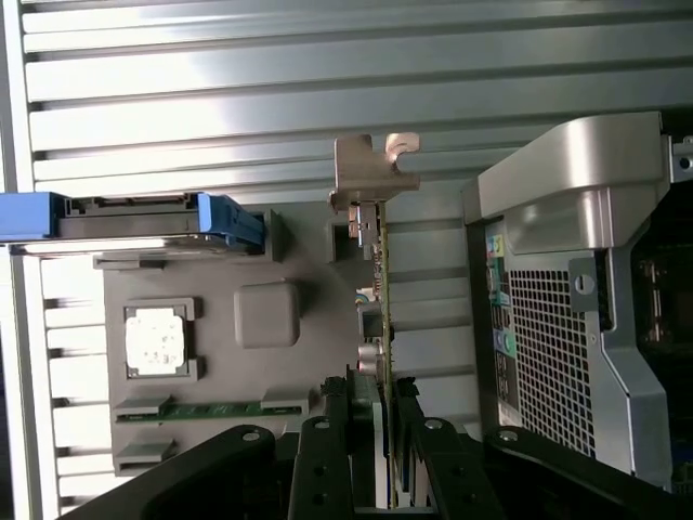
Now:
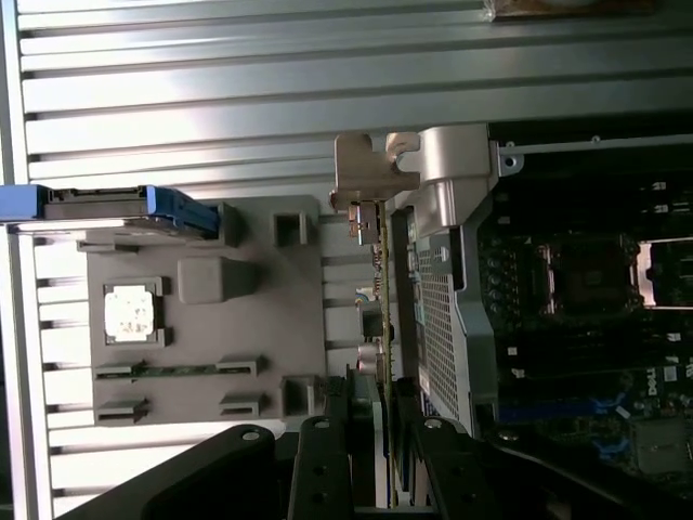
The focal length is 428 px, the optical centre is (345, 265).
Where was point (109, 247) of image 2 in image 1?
[133, 264]
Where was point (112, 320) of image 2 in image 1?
[134, 349]
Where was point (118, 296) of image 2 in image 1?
[142, 321]
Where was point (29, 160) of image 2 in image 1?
[34, 158]
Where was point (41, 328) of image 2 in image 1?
[49, 357]
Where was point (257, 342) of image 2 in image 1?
[306, 375]
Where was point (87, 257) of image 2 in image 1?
[103, 274]
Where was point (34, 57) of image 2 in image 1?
[38, 36]
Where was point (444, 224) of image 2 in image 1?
[591, 246]
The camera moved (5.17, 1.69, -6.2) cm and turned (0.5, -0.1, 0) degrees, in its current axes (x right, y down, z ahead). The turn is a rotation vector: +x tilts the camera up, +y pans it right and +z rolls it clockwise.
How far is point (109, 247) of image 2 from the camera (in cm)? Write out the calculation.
Same point in image 1: (133, 264)
Lens distortion: small
Without the rotation = (133, 264) rotated by (-0.5, 0.1, 0) degrees = (134, 268)
Shift in x = 134 - 109 = 25 px
Pixels from centre = 134 - 345 = -211 px
Depth = (focal length * move right - pixels from centre * move ahead) / shift = (428 * 5.17 - (-211) * (-6.2)) / 25 = (2212.76 - 1308.2) / 25 = 904.56 / 25 = 36.2 cm
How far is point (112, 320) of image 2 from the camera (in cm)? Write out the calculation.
Same point in image 1: (134, 349)
Lens distortion: small
Without the rotation = (134, 349) rotated by (-0.5, 0.1, 0) degrees = (135, 353)
Shift in y = 353 - 320 = 33 px
Pixels from centre = 353 - 265 = 88 px
Depth = (focal length * move down - pixels from centre * move ahead) / shift = (428 * 1.69 - 88 * (-6.2)) / 33 = (723.32 - (-545.6)) / 33 = 1268.92 / 33 = 38.5 cm
